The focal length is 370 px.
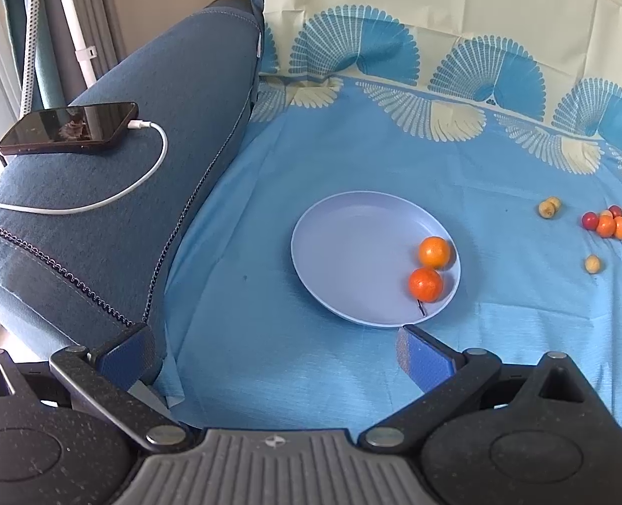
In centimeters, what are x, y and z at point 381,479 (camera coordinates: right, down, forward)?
(1.2, 3.7, 5.2)

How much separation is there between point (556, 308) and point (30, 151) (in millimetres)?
612

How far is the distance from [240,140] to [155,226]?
0.260 metres

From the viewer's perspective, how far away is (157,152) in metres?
0.327

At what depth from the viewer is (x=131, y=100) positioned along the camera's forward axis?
0.355 meters

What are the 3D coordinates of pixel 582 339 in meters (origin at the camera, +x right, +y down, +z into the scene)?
(0.332, 0.108, 0.354)

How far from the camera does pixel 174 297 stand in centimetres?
37.9

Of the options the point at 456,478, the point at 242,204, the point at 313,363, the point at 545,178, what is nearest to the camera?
the point at 456,478

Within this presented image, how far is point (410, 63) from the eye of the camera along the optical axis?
2.067 feet

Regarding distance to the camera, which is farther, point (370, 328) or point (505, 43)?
point (505, 43)

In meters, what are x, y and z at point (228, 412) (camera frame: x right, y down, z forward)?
(-0.071, 0.144, 0.304)

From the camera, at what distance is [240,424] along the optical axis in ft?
0.977

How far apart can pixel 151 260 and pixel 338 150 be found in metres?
0.332

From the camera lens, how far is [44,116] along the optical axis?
0.312m

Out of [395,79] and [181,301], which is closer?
[181,301]

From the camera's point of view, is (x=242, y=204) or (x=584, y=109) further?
(x=584, y=109)

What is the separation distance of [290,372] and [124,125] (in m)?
0.280

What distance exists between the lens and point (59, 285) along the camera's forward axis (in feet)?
0.749

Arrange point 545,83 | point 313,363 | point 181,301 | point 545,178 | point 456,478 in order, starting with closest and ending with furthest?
point 456,478 < point 313,363 < point 181,301 < point 545,178 < point 545,83

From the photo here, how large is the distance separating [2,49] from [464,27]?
1079 mm

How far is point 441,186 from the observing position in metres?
0.517

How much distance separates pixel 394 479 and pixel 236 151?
540mm

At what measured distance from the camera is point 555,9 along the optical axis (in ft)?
1.642
